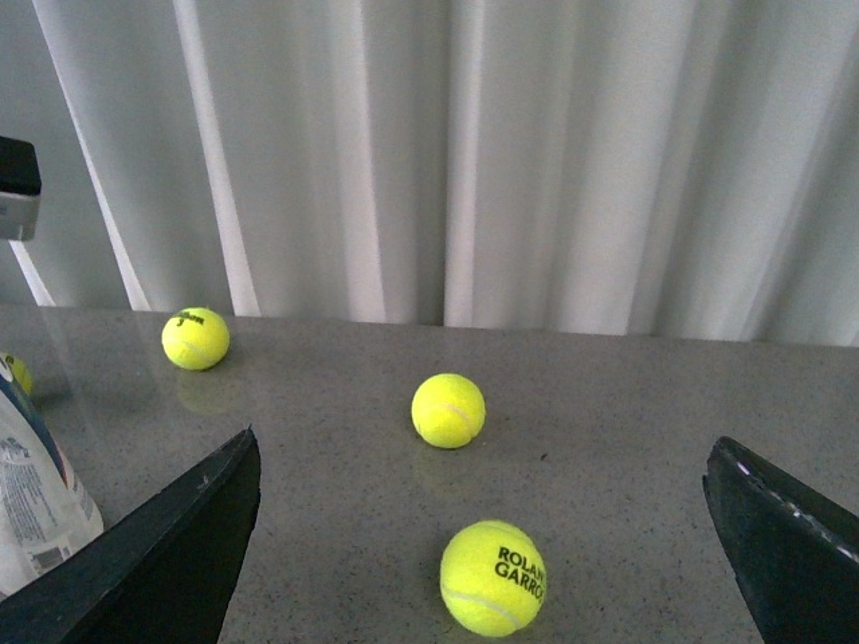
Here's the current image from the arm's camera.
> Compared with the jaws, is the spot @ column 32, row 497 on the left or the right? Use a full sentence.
Measured against the claw, the spot @ column 32, row 497 lies left.
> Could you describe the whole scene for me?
Several yellow-green tennis balls sit on a dark grey speckled surface in front of a pale grey curtain. A white object with dark markings is partly visible at the left edge. Two dark gripper fingers reach in from the lower left and lower right.
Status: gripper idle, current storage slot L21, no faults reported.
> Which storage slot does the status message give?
L21
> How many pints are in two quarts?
Four pints
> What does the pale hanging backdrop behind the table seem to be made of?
Fabric, like a curtain
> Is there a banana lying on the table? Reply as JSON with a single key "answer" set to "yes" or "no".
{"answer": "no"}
